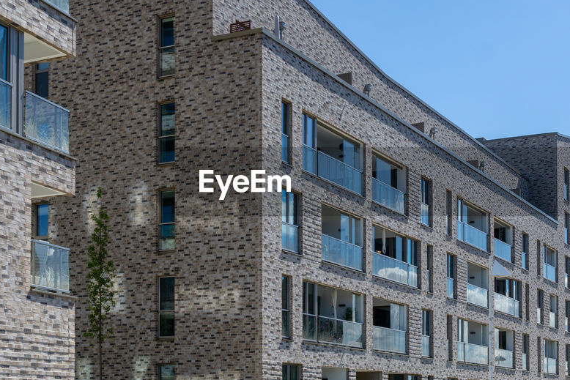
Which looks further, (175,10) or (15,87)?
(175,10)

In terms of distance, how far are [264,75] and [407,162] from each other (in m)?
10.5

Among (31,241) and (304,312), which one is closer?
(31,241)

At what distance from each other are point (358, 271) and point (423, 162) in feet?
23.9

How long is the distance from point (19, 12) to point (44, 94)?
1307 centimetres

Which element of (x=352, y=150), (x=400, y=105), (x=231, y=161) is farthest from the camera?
(x=400, y=105)

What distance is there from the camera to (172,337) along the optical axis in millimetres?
28945

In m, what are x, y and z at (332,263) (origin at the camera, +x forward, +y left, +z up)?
(32.15, -1.47, -2.28)

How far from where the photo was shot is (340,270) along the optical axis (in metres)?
32.6

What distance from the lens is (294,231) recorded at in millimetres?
30330

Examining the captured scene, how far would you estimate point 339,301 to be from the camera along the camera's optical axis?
1330 inches

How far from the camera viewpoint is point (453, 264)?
42.7 meters

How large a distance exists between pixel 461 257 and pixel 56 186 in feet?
84.7

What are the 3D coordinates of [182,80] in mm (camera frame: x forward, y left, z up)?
(29784, 2961, 3165)

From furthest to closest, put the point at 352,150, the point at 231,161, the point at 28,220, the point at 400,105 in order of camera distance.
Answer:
the point at 400,105
the point at 352,150
the point at 231,161
the point at 28,220

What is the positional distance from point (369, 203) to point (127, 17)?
10198mm

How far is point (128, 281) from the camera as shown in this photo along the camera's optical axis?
29851mm

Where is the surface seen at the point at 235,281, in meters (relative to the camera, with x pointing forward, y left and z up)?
(28.33, 1.35, -2.51)

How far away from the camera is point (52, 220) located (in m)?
31.2

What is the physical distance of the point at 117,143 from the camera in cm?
3063

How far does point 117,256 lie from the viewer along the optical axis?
99.0ft

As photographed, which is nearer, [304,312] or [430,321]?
[304,312]

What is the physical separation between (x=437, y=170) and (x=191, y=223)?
569 inches
